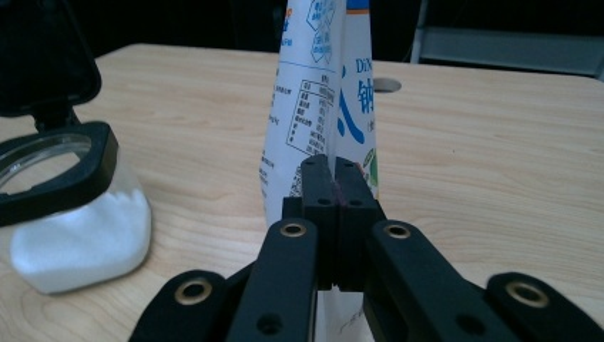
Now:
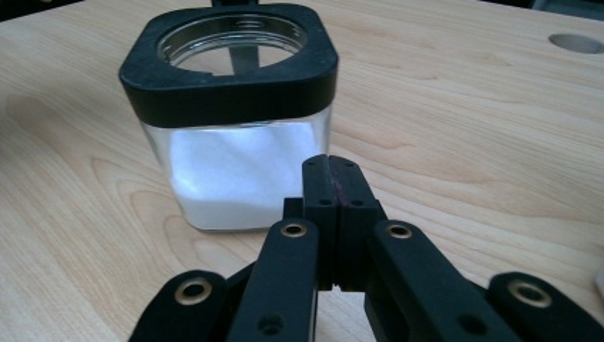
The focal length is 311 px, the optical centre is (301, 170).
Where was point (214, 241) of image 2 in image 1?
[61, 301]
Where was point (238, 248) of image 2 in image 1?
[81, 303]
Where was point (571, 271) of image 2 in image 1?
hidden
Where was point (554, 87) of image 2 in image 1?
hidden
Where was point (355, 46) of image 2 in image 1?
[212, 115]
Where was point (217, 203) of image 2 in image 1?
[50, 272]
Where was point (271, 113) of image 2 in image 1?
[56, 209]
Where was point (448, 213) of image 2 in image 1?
[242, 241]
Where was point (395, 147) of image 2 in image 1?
[218, 197]
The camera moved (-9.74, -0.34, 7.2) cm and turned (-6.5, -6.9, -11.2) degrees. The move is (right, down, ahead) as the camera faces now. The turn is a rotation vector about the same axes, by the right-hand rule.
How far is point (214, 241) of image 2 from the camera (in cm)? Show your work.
In image 1: (61, 301)
Lens distortion: small
With the camera's turn undone = (61, 301) rotated by (6.5, 6.9, 11.2) degrees = (107, 213)
Disparity in x = 107 − 214 = -107 px
Pixels from centre = 107 − 301 = -194 px
Depth = (focal length × move right − pixels from centre × move ahead) ÷ disparity = (311 × (-9.74) − (-194) × 7.2) ÷ (-107) = (-3029.14 − (-1396.8)) ÷ (-107) = -1632.34 ÷ (-107) = 15.3 cm
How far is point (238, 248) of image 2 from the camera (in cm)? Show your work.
In image 1: (81, 303)
Lens distortion: small
With the camera's turn undone = (81, 303) rotated by (6.5, 6.9, 11.2) degrees = (123, 219)
Disparity in x = 123 − 238 = -115 px
Pixels from centre = 123 − 301 = -178 px
Depth = (focal length × move right − pixels from centre × move ahead) ÷ disparity = (311 × (-9.74) − (-178) × 7.2) ÷ (-115) = (-3029.14 − (-1281.6)) ÷ (-115) = -1747.54 ÷ (-115) = 15.2 cm
